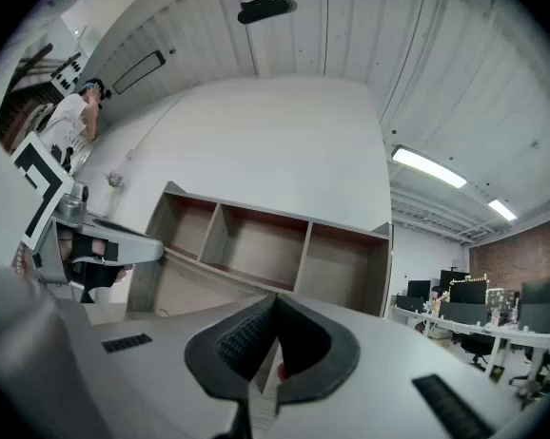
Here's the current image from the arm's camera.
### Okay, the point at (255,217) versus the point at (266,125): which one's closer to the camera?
The point at (255,217)

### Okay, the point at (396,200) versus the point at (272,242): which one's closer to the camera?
The point at (272,242)

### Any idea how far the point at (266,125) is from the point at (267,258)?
769 mm

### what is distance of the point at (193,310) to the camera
479 mm

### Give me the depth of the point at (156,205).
514 mm

